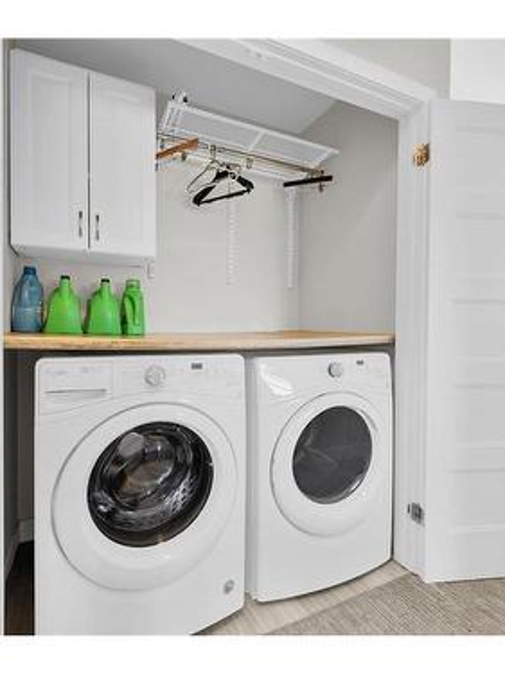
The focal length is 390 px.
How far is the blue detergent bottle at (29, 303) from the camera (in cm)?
173.2
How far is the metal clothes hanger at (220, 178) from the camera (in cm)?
218.8
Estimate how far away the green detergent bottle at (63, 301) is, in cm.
173.8
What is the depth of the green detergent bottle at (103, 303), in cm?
185.3
